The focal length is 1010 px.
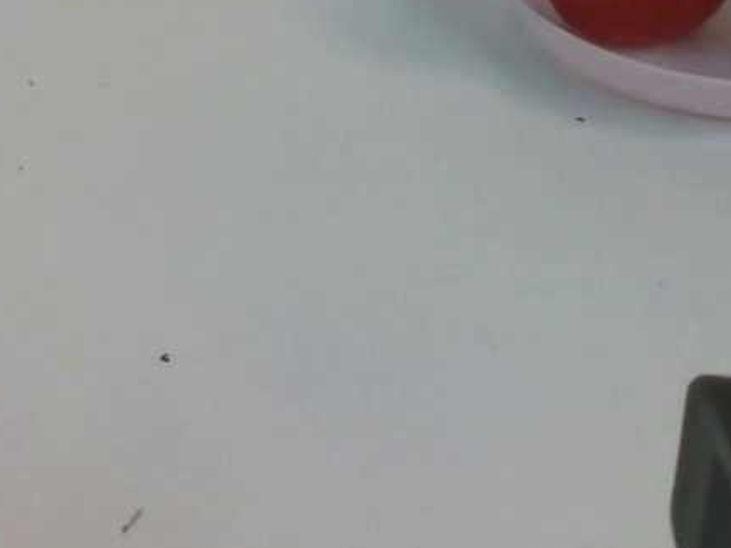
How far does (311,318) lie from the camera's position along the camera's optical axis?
295 millimetres

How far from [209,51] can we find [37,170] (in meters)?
0.090

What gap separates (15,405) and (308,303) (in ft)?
0.278

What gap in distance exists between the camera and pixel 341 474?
256 millimetres

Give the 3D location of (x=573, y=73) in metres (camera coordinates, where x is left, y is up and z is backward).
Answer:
(-0.079, 0.076, -0.381)

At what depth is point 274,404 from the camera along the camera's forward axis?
0.273 m

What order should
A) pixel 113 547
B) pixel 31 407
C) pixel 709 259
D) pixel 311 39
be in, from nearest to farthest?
pixel 113 547
pixel 31 407
pixel 709 259
pixel 311 39

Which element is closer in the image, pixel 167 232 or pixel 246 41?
pixel 167 232

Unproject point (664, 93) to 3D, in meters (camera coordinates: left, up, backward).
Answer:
(-0.103, 0.063, -0.350)

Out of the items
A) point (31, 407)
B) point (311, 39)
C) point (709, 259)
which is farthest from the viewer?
point (311, 39)

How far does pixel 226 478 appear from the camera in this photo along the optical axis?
25.7 centimetres

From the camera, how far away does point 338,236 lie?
1.052 ft

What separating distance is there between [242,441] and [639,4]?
0.678 ft

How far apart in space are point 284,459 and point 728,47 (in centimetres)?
24.0

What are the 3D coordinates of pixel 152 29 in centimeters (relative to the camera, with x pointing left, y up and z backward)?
(8.8, 10.2, -41.9)

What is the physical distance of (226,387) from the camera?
0.912 feet

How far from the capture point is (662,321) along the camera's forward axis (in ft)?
0.942

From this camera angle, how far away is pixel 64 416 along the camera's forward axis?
274 mm

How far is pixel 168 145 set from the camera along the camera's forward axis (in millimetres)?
360

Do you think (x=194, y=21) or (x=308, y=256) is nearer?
(x=308, y=256)

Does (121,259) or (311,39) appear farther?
(311,39)

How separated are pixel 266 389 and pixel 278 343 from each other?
17 mm

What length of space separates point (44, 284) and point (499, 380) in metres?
0.141
